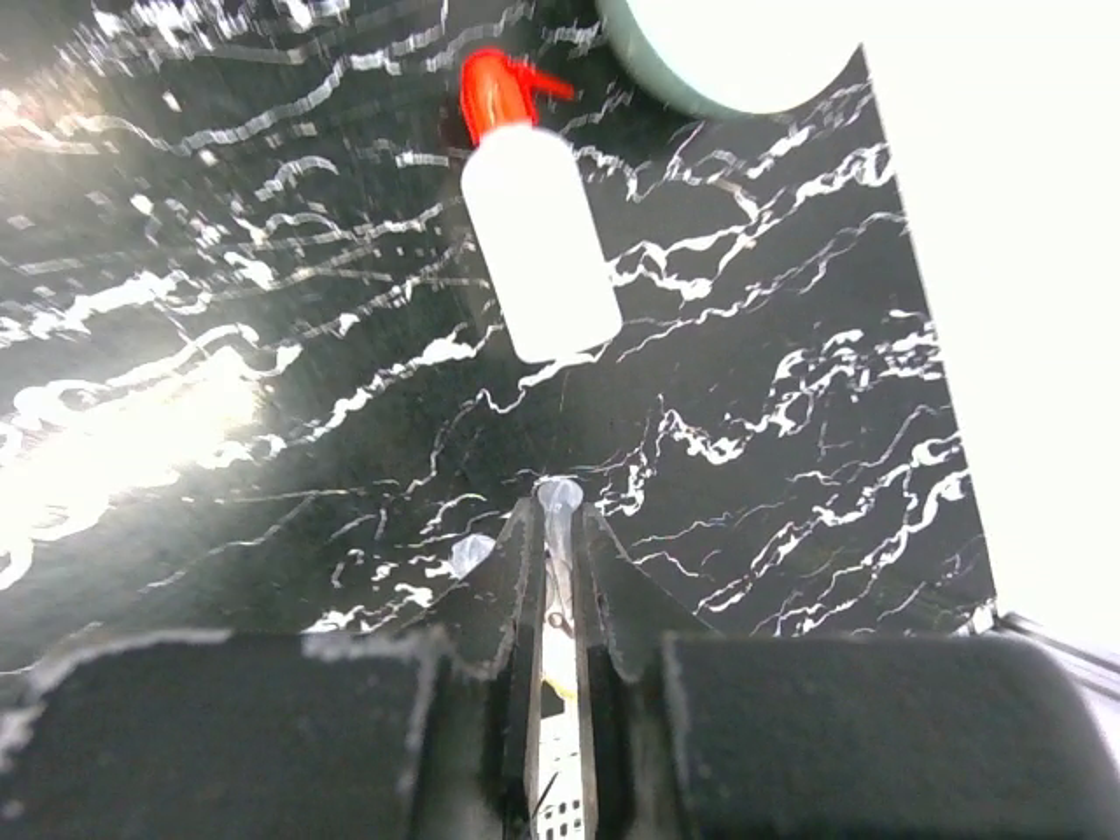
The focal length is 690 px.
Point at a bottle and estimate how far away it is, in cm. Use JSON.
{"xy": [522, 188], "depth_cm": 32.2}
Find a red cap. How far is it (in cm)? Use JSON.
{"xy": [496, 88], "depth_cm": 32.4}
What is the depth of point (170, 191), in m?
0.314
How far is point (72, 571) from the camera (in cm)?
31.7
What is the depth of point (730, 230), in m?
0.432
